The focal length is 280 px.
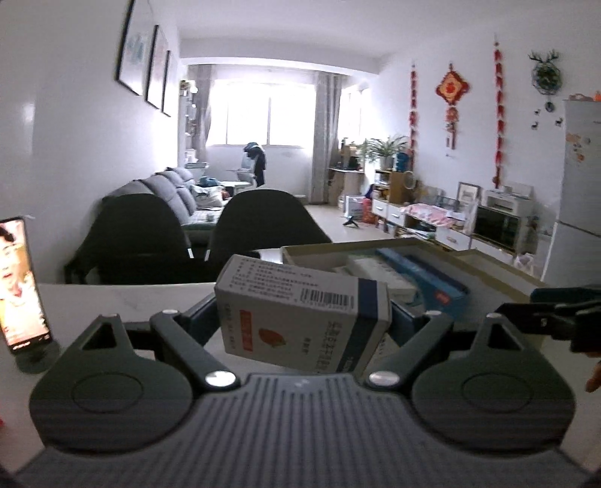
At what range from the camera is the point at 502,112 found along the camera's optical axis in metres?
1.848

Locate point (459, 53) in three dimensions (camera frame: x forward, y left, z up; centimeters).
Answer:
(214.9, -166.1, 193.7)

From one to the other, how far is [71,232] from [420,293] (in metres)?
1.113

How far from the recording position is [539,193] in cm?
160.5

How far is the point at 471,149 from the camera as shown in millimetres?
2306

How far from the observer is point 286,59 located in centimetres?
322.0

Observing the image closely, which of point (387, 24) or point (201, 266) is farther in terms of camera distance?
point (387, 24)

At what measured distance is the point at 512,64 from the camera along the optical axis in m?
1.559

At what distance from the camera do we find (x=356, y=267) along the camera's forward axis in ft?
1.218

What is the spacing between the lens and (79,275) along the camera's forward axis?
0.781 m

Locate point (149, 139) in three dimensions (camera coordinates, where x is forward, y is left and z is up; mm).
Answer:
(1905, 1221, 774)

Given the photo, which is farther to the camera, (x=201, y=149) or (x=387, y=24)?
(x=201, y=149)

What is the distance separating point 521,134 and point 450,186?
1.030 metres

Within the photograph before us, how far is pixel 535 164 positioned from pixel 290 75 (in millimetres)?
3960

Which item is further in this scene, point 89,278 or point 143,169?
point 143,169

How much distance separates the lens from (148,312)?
0.383m

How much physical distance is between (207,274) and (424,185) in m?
2.855

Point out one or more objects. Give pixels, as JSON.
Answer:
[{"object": "lit phone", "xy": [23, 285]}]
